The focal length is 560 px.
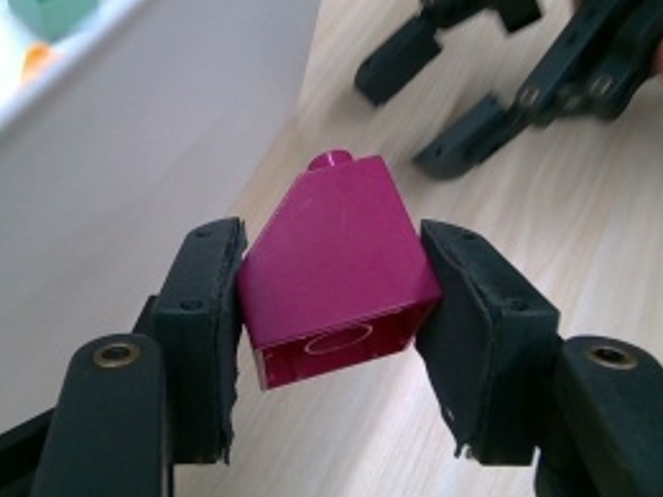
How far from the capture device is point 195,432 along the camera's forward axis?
0.078 metres

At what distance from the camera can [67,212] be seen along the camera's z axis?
3.94 inches

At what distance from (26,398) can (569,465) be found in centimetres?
11.0

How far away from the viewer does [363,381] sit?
0.215m

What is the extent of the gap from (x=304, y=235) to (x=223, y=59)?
6.3 centimetres

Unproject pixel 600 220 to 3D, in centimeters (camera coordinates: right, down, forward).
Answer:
(12.6, -1.3, 27.2)

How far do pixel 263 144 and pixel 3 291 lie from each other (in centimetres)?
15.2

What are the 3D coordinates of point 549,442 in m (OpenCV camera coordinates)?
(0.029, 0.026, 0.077)

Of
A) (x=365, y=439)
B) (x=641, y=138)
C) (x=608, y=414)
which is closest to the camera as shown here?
(x=608, y=414)

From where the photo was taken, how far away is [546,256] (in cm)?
25.7

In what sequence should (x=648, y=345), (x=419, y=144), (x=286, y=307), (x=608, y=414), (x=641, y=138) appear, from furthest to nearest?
(x=641, y=138), (x=419, y=144), (x=648, y=345), (x=286, y=307), (x=608, y=414)

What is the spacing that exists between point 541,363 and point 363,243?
3.5 centimetres

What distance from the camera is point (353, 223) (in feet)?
0.327

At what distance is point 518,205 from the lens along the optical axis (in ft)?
0.882

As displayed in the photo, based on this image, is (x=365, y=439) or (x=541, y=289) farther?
(x=541, y=289)

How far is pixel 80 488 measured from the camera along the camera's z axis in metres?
0.049

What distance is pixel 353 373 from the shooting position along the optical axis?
216mm

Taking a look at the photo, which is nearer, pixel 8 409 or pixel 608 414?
pixel 608 414

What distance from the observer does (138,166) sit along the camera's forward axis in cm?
12.1

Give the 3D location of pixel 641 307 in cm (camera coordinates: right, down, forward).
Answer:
(13.4, 2.5, 25.3)

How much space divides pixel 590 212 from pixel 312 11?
0.164m

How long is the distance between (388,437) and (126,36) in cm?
16.7
